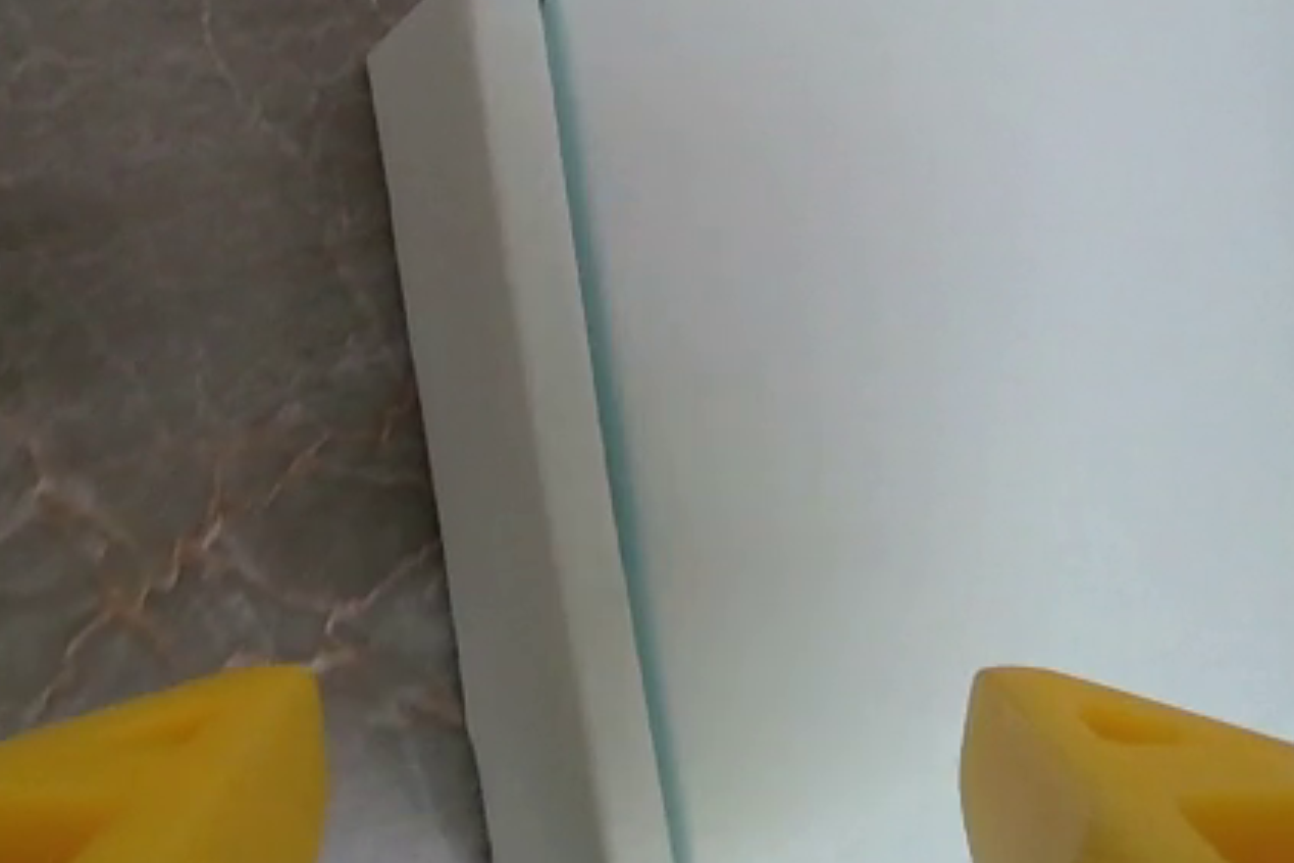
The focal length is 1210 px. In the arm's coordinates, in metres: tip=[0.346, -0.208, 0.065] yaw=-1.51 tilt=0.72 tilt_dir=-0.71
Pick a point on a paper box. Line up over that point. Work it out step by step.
Paper box: at (897, 328)
Going straight down, the gripper lands at: (536, 665)
Gap right in the image: about 0.039 m
Gap up in the image: about 0.030 m
Image right, in the arm's axes = (cos(yaw), sin(yaw)) = (cos(-1.51), sin(-1.51)) = (0.061, -0.998)
Image up, in the arm's axes = (-sin(yaw), cos(yaw)) = (0.998, 0.061)
Move = gap right * image right + gap up * image up = 0.039 * (0.061, -0.998) + 0.030 * (0.998, 0.061) = (0.032, -0.037) m
Target = tip + move = (0.346, -0.208) + (0.032, -0.037) = (0.378, -0.245) m
Length of the move = sqrt(0.032^2 + (-0.037)^2) = 0.049 m
Lined up before moving (within 0.02 m)? 0.049 >= 0.02, so no
